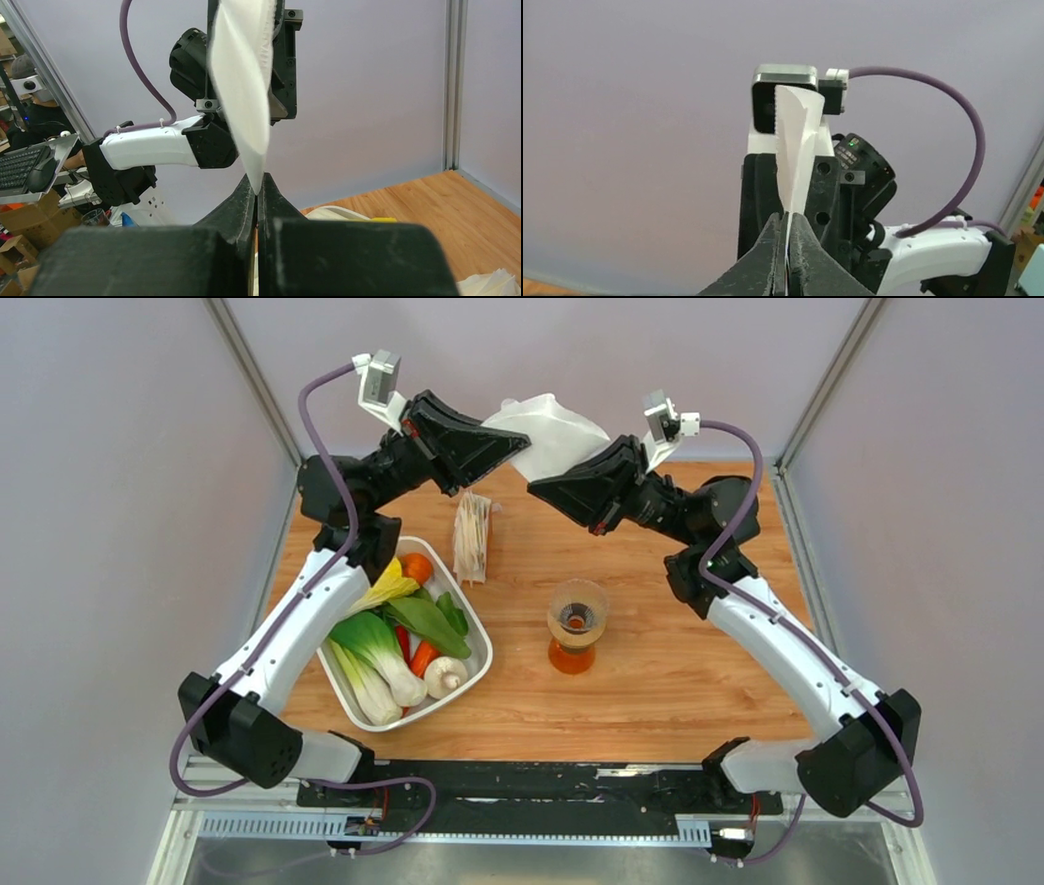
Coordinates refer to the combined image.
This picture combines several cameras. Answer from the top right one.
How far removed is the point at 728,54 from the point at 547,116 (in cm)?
37.3

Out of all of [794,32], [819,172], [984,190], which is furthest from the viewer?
[984,190]

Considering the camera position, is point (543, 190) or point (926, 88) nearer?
point (926, 88)

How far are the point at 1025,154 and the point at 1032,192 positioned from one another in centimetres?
7.6

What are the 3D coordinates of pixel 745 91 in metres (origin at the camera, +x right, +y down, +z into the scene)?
(-0.071, -0.106, 0.775)

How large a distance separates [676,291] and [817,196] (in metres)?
0.761

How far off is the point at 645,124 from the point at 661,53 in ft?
0.458

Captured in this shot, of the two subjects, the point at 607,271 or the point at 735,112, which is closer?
the point at 735,112

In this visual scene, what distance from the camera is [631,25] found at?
747 mm

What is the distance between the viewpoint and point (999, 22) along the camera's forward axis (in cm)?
73.2

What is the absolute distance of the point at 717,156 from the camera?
809 mm

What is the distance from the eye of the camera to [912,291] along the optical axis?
0.863m

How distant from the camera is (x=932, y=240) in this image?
0.442 metres

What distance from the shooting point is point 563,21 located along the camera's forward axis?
2.450ft

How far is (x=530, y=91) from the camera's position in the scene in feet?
2.558

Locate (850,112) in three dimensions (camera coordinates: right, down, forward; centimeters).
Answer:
(12.8, -6.6, 77.7)

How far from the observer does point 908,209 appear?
82.4cm
